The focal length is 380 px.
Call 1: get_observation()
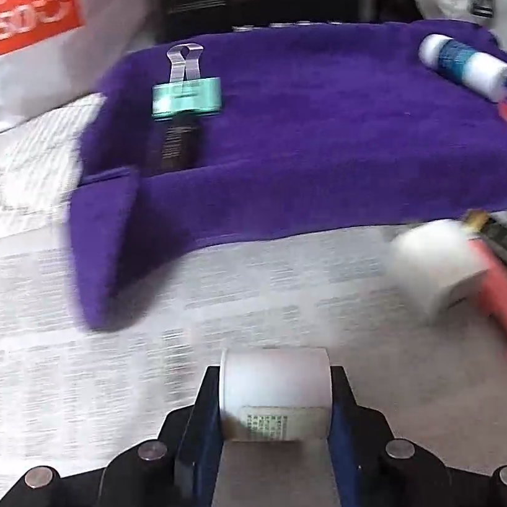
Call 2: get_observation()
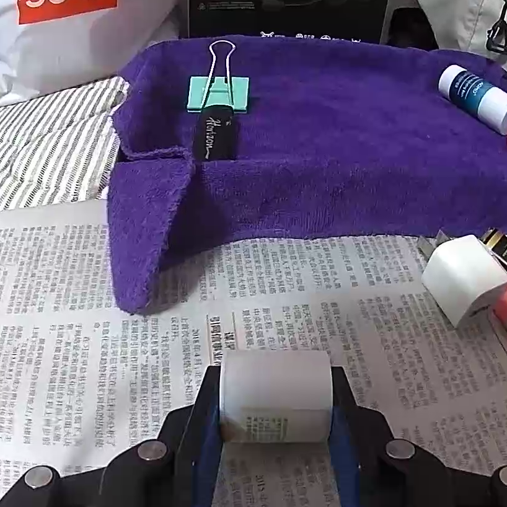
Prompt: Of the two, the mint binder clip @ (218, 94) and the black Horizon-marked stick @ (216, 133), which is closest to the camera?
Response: the black Horizon-marked stick

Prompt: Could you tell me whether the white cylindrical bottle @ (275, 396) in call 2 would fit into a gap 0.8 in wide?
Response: no

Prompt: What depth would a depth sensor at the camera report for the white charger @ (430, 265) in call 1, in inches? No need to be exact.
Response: 5 in

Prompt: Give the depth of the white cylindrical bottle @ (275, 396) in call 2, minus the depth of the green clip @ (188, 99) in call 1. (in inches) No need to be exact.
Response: -5 in

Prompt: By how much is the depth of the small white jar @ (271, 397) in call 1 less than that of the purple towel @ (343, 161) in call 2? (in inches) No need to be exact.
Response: 2 in

